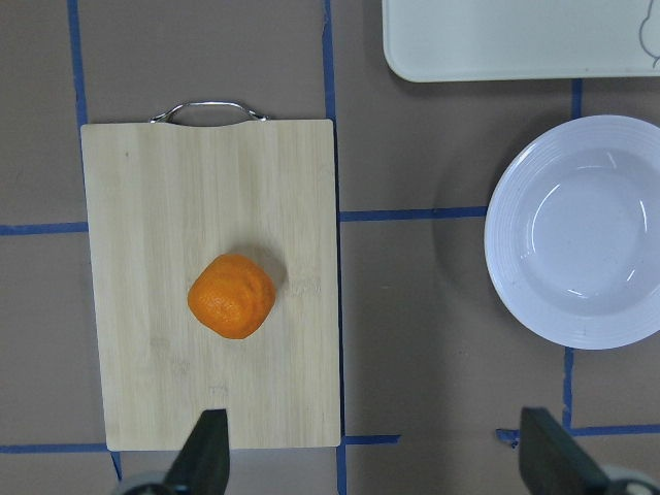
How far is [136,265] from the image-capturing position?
1.490ft

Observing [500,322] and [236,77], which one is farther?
[500,322]

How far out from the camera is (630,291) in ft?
1.540

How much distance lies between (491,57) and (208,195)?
11.37 inches

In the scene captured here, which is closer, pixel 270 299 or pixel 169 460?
pixel 270 299

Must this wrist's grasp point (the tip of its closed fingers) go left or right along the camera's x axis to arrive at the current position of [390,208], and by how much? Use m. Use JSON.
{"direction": "right", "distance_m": 0.042}

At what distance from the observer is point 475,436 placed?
504 millimetres

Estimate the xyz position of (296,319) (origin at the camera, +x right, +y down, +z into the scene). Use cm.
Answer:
(-3.7, 7.1, 46.5)

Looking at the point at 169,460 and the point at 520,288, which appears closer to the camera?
the point at 520,288

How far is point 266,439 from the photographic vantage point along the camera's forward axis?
48.7 cm

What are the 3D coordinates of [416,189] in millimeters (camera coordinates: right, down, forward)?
(78, -55, 459)

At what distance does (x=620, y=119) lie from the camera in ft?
1.381

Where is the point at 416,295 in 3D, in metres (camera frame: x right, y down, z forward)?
(0.082, 0.049, 0.477)

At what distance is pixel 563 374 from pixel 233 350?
0.340 m

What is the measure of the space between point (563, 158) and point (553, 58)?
94 millimetres

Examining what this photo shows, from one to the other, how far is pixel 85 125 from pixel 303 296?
0.255 meters

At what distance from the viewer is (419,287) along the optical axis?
0.476 meters

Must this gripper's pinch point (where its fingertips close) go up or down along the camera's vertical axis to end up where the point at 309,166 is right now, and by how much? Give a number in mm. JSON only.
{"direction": "up", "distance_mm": 132}

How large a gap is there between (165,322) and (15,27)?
30.2 centimetres

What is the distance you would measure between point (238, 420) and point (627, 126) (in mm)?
460

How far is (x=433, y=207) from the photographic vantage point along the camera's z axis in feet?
1.519

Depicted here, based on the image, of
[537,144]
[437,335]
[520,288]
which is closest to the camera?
[537,144]

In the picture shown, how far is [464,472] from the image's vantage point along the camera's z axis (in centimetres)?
51.1

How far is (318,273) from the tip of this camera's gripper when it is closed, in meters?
0.300

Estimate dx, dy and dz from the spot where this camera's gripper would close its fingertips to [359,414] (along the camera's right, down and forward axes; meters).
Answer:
(0.014, 0.116, 0.336)

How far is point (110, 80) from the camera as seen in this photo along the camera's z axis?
437mm

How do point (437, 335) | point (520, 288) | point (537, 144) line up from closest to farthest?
point (537, 144), point (520, 288), point (437, 335)
